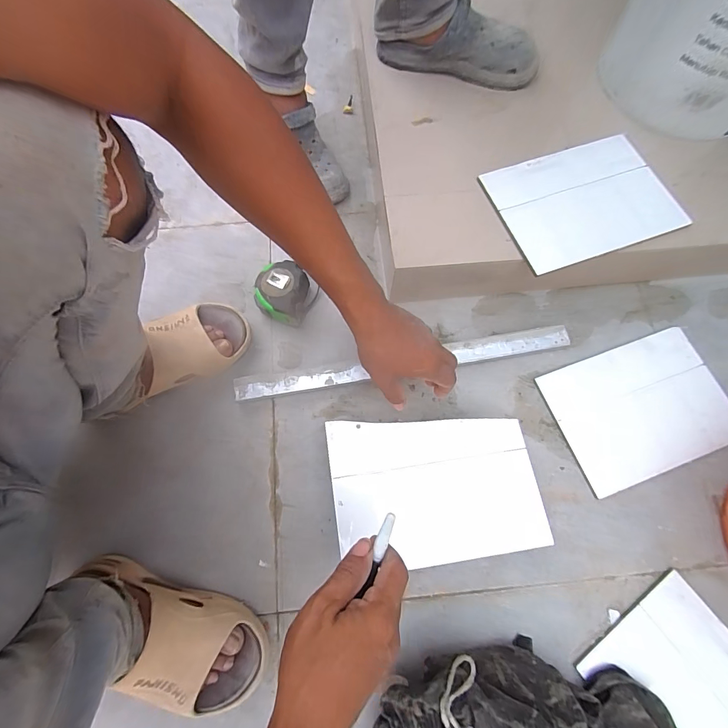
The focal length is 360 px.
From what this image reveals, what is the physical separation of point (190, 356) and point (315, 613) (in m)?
0.364

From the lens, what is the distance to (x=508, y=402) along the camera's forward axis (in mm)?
534

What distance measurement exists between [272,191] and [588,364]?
504mm

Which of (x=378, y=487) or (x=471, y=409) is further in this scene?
(x=471, y=409)

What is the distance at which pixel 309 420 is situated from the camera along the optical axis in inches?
20.70

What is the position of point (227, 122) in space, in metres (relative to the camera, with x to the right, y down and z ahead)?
(-0.090, -0.159, 0.236)

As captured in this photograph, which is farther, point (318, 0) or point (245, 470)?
point (318, 0)

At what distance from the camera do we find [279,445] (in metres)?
0.516

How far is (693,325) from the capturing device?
0.560 meters

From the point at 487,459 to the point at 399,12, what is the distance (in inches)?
25.45

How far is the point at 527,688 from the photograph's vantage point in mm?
374

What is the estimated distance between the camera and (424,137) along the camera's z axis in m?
0.561

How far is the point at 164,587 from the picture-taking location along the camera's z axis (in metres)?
0.429

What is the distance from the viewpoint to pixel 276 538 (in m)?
0.479

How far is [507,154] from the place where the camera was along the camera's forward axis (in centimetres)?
53.4

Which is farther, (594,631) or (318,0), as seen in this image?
(318,0)

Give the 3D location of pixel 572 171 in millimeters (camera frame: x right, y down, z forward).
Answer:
(307, -283, 529)

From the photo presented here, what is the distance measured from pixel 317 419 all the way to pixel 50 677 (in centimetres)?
34.3

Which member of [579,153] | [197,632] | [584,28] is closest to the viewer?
[197,632]

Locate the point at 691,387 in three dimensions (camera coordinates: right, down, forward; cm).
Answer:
(48.1, 3.5, 52.7)

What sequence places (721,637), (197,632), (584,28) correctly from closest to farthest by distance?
(197,632) → (721,637) → (584,28)

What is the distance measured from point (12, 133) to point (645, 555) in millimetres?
705

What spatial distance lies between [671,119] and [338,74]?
0.592m
